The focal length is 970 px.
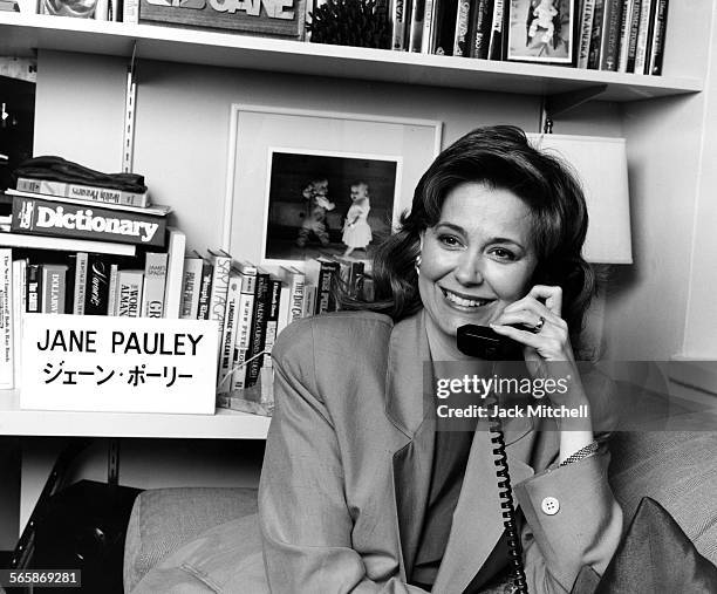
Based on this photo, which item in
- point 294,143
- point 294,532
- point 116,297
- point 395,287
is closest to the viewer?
point 294,532

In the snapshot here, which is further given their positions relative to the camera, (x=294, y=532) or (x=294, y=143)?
(x=294, y=143)

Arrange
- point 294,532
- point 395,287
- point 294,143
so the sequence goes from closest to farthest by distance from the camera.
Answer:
point 294,532 → point 395,287 → point 294,143

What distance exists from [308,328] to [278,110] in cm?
85

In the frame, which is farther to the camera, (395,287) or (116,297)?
(116,297)

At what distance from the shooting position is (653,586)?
0.97 meters

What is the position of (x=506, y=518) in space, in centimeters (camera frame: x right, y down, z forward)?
(20, 29, 128)

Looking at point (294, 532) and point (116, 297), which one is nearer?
point (294, 532)

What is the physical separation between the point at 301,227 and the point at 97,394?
637mm

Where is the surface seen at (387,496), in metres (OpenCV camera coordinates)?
(0.04, 0.27, 1.31)

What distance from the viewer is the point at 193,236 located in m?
2.12

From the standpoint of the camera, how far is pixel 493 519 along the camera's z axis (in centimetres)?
132

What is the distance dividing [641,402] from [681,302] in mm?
739

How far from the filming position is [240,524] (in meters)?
1.46

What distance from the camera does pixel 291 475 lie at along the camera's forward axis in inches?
50.9

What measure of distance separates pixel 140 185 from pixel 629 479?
1.02 meters

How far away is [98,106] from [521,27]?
90 cm

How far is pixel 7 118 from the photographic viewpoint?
78.0 inches

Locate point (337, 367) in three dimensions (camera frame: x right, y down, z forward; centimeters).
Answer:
(-3, 10, 135)

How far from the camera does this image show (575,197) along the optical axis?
4.82 ft

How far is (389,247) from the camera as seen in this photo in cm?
157

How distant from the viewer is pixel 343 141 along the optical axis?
2168 mm

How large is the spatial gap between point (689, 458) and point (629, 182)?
108 centimetres
